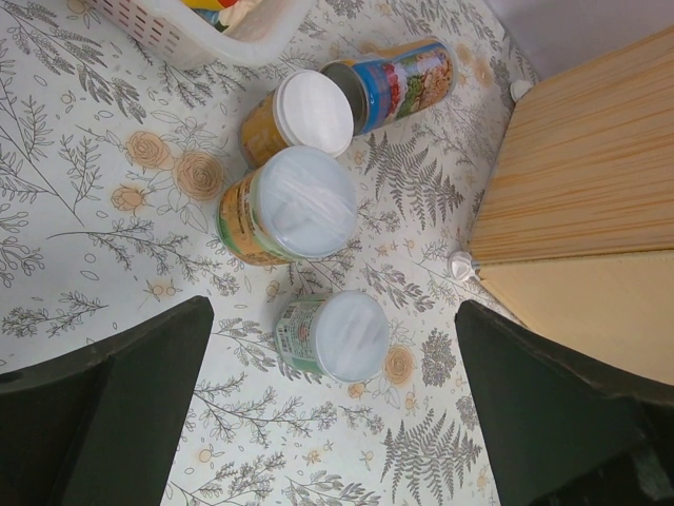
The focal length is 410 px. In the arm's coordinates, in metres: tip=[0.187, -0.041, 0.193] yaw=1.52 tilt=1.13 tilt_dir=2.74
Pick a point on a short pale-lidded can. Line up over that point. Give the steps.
Short pale-lidded can: pixel (291, 211)
Spot straight below the gripper: (185, 312)
Error right in the image ≈ 0.040 m
Error up in the image ≈ 0.063 m
Image right, in the arm's axes = (cos(yaw), sin(yaw)) = (cos(1.52), sin(1.52)) = (0.051, 0.999)
Image up, in the arm's axes = (-sin(yaw), cos(yaw)) = (-0.999, 0.051)
Move = error right * image right + error up * image up = 0.040 * (0.051, 0.999) + 0.063 * (-0.999, 0.051) = (-0.061, 0.043) m
New position = tip + move = (0.187, -0.041) + (-0.061, 0.043) = (0.126, 0.002) m
Distance to move = sqrt((-0.061)^2 + 0.043^2) = 0.075 m
Lined up to begin with (within 0.02 m)? 0.075 >= 0.02, so no
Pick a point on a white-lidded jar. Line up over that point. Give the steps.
White-lidded jar: pixel (331, 334)
Spot straight below the gripper: (185, 312)
Error right in the image ≈ 0.084 m
Error up in the image ≈ -0.016 m
Image right, in the arm's axes = (cos(yaw), sin(yaw)) = (cos(1.52), sin(1.52)) = (0.051, 0.999)
Image up, in the arm's axes = (-sin(yaw), cos(yaw)) = (-0.999, 0.051)
Move = error right * image right + error up * image up = 0.084 * (0.051, 0.999) + (-0.016) * (-0.999, 0.051) = (0.020, 0.083) m
New position = tip + move = (0.187, -0.041) + (0.020, 0.083) = (0.207, 0.042) m
Distance to move = sqrt(0.020^2 + 0.083^2) = 0.085 m
Lined up to begin with (within 0.02 m)? 0.085 >= 0.02, so no
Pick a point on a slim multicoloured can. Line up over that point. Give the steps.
Slim multicoloured can: pixel (394, 83)
Spot straight below the gripper: (185, 312)
Error right in the image ≈ 0.148 m
Error up in the image ≈ 0.198 m
Image right, in the arm's axes = (cos(yaw), sin(yaw)) = (cos(1.52), sin(1.52)) = (0.051, 0.999)
Image up, in the arm's axes = (-sin(yaw), cos(yaw)) = (-0.999, 0.051)
Move = error right * image right + error up * image up = 0.148 * (0.051, 0.999) + 0.198 * (-0.999, 0.051) = (-0.190, 0.158) m
New position = tip + move = (0.187, -0.041) + (-0.190, 0.158) = (-0.003, 0.117) m
Distance to move = sqrt((-0.190)^2 + 0.158^2) = 0.247 m
Lined up to begin with (within 0.02 m)? 0.247 >= 0.02, so no
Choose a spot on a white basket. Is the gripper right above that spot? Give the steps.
White basket: pixel (251, 46)
Spot straight below the gripper: (185, 312)
Error right in the image ≈ -0.001 m
Error up in the image ≈ 0.149 m
Image right, in the arm's axes = (cos(yaw), sin(yaw)) = (cos(1.52), sin(1.52)) = (0.051, 0.999)
Image up, in the arm's axes = (-sin(yaw), cos(yaw)) = (-0.999, 0.051)
Move = error right * image right + error up * image up = -0.001 * (0.051, 0.999) + 0.149 * (-0.999, 0.051) = (-0.149, 0.007) m
New position = tip + move = (0.187, -0.041) + (-0.149, 0.007) = (0.038, -0.034) m
Distance to move = sqrt((-0.149)^2 + 0.007^2) = 0.149 m
Lined up (within 0.02 m)? 0.149 >= 0.02, so no
